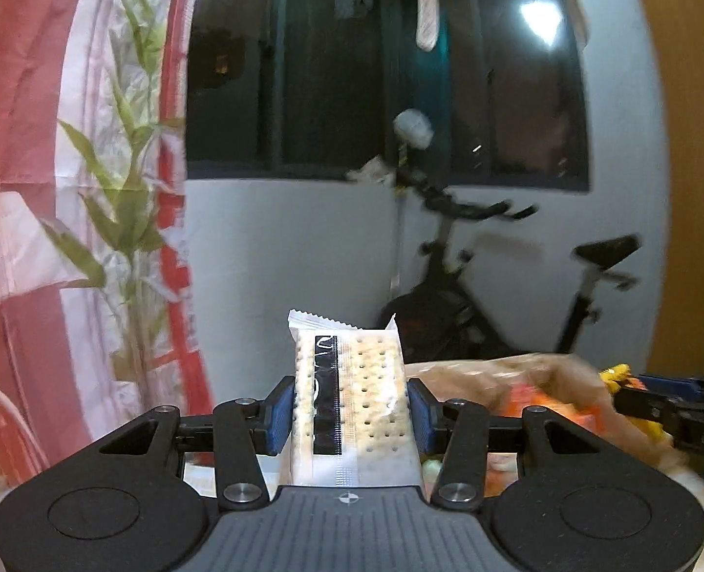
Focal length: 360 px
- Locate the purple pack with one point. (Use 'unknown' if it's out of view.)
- unknown
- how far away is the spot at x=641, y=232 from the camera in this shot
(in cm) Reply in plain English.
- The distance from the camera to the spot at x=641, y=232 is 100.3 centimeters.
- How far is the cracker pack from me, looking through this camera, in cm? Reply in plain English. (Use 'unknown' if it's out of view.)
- From the viewpoint of this photo, the cracker pack is 12.3 centimeters away.
